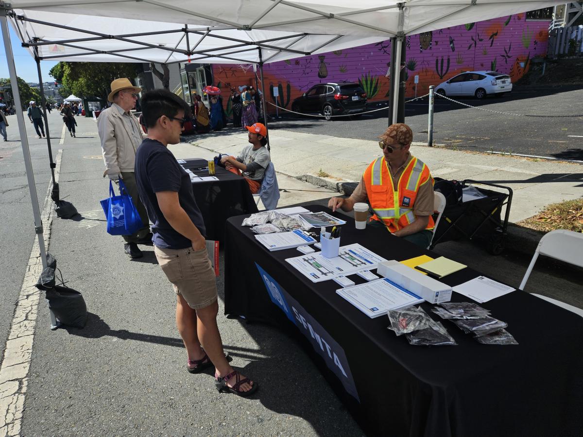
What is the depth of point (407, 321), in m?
1.641
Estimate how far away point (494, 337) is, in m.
1.536
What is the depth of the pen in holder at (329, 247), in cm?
235.4
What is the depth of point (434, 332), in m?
1.550
